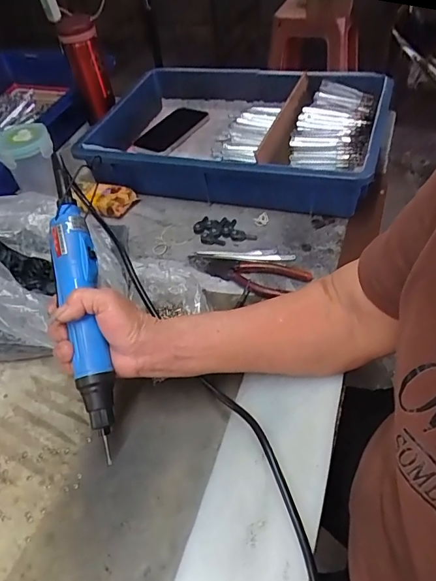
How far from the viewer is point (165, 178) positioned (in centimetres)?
61.3

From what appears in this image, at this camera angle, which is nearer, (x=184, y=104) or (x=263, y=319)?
(x=263, y=319)

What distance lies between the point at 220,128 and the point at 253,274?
30.4 centimetres

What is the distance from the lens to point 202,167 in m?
0.558

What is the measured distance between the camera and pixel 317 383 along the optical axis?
41.5 centimetres

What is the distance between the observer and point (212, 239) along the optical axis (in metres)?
0.575

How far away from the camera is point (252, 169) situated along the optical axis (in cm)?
54.4

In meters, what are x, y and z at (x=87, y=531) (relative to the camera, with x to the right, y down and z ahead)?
(-0.108, 0.199, 0.365)

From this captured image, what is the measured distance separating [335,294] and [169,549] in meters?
0.251

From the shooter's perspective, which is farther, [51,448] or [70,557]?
[51,448]

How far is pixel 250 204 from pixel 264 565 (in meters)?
0.424

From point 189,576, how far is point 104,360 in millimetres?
179

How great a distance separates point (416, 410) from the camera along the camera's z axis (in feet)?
0.955

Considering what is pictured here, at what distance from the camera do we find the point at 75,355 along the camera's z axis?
0.383 metres

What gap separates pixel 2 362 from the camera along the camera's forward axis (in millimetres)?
488

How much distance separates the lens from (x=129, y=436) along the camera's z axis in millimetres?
418

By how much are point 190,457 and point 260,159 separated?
14.08 inches

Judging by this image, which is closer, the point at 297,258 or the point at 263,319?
the point at 263,319

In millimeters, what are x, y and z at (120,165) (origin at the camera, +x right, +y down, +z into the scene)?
(-135, -173, 610)

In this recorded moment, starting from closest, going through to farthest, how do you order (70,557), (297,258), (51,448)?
(70,557), (51,448), (297,258)

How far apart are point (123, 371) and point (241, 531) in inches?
6.44

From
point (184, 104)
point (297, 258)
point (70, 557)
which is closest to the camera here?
point (70, 557)

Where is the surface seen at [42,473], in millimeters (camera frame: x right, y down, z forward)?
(-161, 168, 404)
